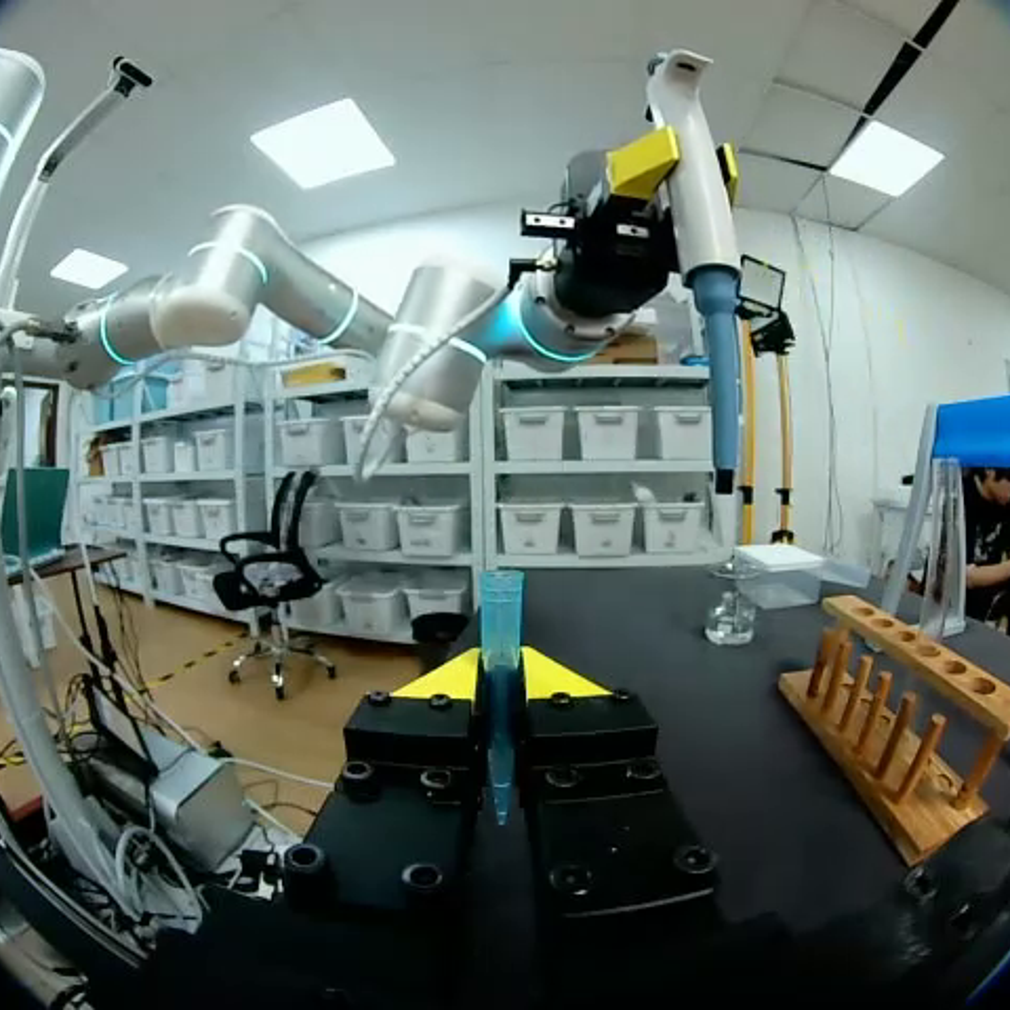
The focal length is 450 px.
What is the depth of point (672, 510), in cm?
183.5
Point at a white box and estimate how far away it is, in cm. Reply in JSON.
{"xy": [604, 524], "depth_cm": 186.1}
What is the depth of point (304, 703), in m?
1.556
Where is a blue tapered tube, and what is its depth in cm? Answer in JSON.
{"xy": [712, 283], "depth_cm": 14.6}
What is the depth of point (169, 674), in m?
1.574
